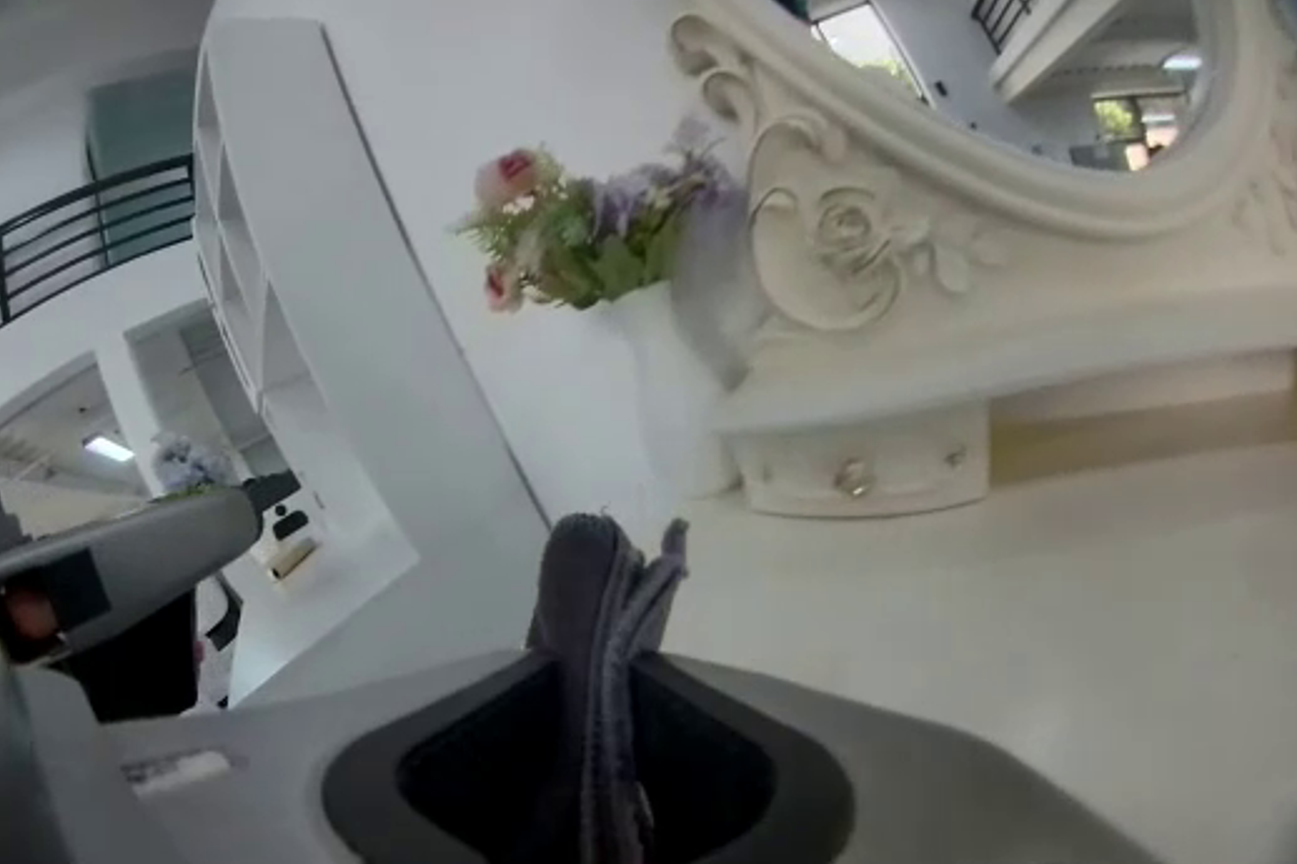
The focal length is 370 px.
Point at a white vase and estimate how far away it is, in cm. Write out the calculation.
Position in the image: (682, 391)
Edges: (639, 401), (717, 381)
Apparent span = √((717 - 639)² + (401 - 381)²) = 81 px
Actual span ≈ 7.3 cm
Depth = focal length · actual span / apparent span = 370 · 7.3 / 81 = 33.3 cm
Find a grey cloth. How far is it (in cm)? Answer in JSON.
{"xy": [604, 602], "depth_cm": 10.3}
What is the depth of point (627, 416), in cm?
51.4
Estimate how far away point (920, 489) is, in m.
0.198
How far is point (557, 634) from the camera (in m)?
0.101
